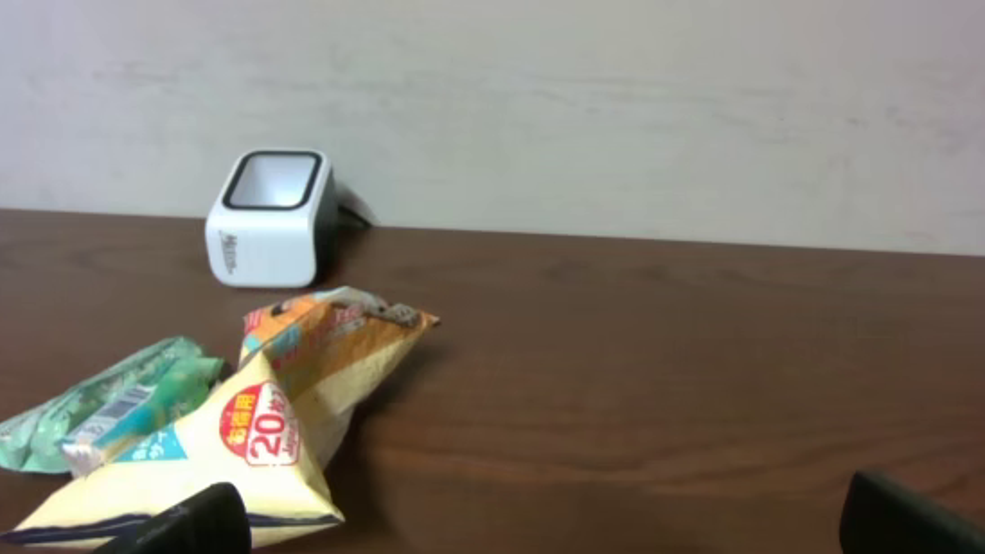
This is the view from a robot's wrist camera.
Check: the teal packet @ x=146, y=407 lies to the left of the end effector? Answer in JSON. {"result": true}
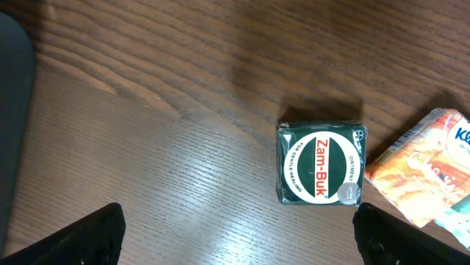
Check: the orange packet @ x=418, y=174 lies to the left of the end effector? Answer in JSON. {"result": false}
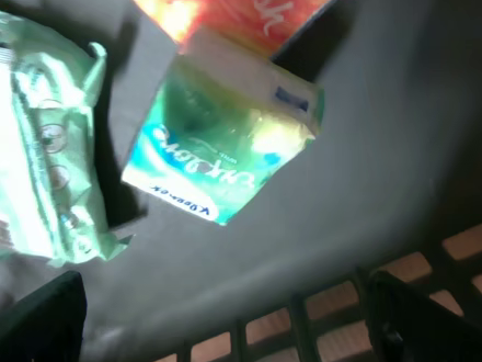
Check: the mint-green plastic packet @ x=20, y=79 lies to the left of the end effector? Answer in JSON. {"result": true}
